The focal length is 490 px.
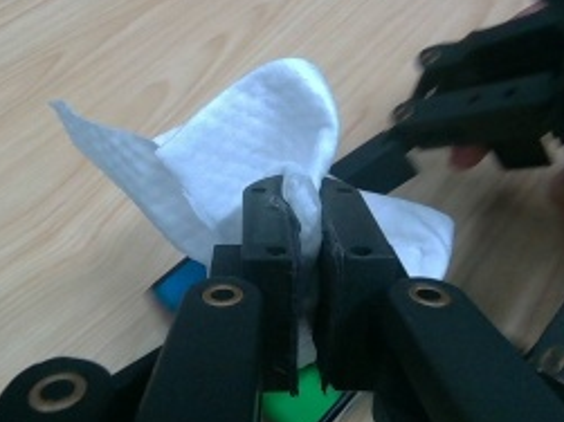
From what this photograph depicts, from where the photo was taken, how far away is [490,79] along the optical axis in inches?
6.56

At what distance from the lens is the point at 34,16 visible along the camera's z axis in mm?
279

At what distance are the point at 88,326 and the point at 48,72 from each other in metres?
0.149

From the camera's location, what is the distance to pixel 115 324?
0.178 meters

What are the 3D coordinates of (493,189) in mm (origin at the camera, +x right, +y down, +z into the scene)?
(92, -9, 219)

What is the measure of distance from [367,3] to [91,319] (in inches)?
9.26

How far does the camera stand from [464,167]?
17.4cm

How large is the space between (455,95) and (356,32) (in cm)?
13.1

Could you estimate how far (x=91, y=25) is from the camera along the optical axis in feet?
0.902

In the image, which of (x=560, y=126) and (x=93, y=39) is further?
(x=93, y=39)

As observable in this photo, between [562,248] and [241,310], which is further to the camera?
[562,248]

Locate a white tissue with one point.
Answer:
(248, 135)

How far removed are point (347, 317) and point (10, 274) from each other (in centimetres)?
16.3

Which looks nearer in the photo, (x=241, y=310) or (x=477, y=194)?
(x=241, y=310)

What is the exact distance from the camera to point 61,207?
206 millimetres

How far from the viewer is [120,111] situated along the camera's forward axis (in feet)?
0.781

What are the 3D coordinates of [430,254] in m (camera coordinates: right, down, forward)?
(0.032, 0.009, 0.107)

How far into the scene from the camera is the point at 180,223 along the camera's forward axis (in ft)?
0.385
